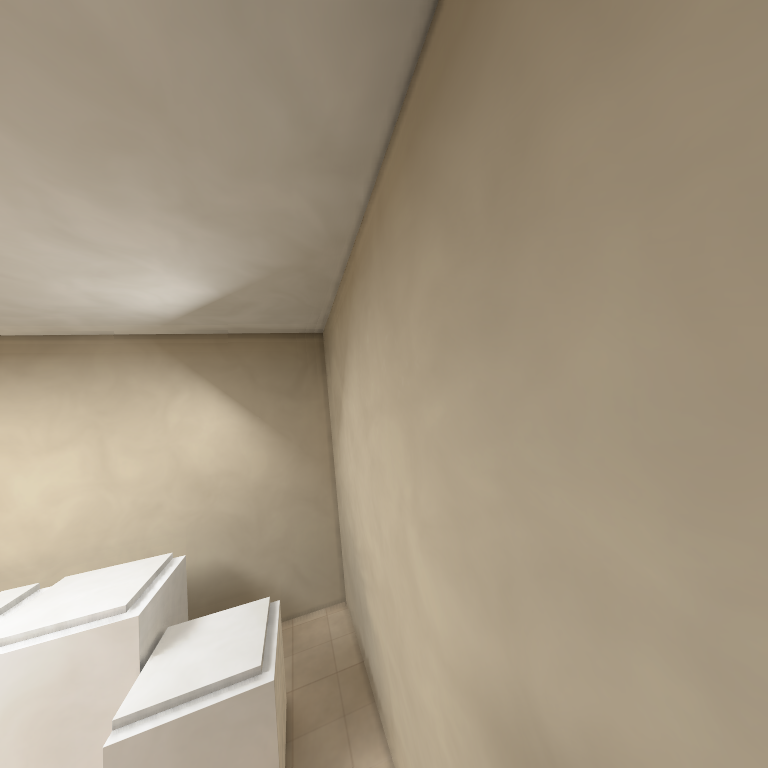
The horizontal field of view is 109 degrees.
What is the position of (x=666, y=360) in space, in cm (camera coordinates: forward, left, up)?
(28.0, -29.1, 2.4)

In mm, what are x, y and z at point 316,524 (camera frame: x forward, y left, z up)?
(2663, 660, -1374)

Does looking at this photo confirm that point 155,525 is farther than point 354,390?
Yes

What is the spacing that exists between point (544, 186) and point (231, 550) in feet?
10.230

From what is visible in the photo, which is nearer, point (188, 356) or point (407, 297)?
point (407, 297)

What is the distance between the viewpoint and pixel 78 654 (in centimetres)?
132.2

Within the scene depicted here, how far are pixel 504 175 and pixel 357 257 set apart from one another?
3.357 feet

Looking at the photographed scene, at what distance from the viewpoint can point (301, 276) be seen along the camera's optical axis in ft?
5.597

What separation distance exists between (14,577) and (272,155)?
10.988 ft

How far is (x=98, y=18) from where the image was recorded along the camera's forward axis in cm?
57.3

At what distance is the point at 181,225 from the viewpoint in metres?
1.176

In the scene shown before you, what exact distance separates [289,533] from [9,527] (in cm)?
198.0

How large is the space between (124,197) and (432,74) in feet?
3.729

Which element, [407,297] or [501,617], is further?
[407,297]

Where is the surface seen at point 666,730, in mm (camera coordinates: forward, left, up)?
(302, -314, -385)

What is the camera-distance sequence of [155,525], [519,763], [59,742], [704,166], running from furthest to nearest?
[155,525], [59,742], [519,763], [704,166]

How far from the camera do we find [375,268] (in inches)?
44.46

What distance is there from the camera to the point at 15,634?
1.306 meters

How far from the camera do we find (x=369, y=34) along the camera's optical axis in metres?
0.641

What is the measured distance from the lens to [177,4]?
1.854 ft

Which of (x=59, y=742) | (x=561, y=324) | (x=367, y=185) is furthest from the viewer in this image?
(x=59, y=742)

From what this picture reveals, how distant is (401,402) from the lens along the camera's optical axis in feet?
3.164

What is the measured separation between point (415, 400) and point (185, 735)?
5.720 ft
